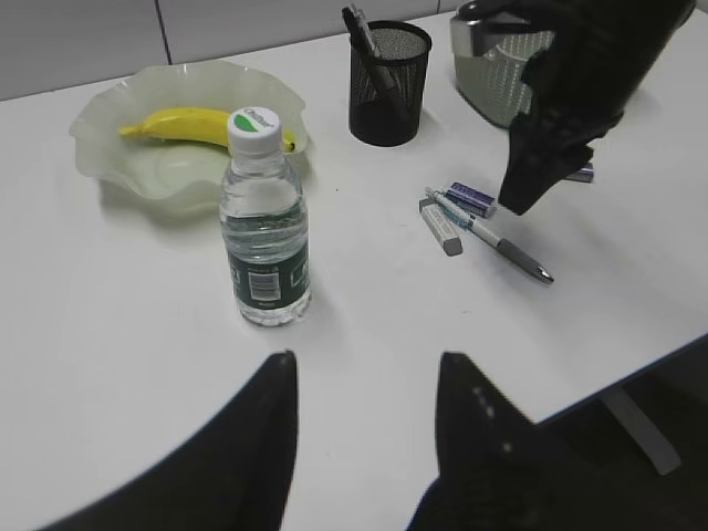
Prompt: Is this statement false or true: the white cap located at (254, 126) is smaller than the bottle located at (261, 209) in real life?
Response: true

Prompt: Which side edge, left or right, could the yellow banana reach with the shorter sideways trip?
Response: left

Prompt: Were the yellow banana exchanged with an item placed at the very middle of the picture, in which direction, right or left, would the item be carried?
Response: left

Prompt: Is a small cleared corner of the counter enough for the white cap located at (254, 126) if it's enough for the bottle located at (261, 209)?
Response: yes

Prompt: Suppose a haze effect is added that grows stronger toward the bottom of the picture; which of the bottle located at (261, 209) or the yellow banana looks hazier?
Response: the bottle

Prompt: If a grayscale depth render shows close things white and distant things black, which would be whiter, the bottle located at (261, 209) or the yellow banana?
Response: the bottle

